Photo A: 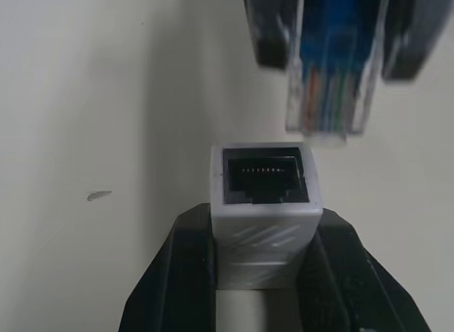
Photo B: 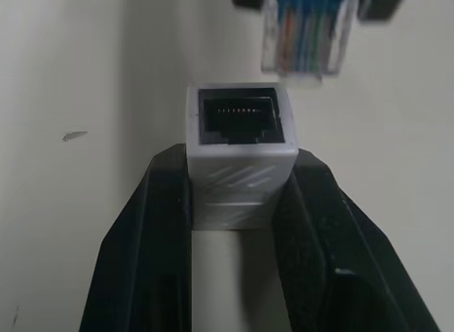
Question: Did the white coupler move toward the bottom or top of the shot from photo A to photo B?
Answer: top

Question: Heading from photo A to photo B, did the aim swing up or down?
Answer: down

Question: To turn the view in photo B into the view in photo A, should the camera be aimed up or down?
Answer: up

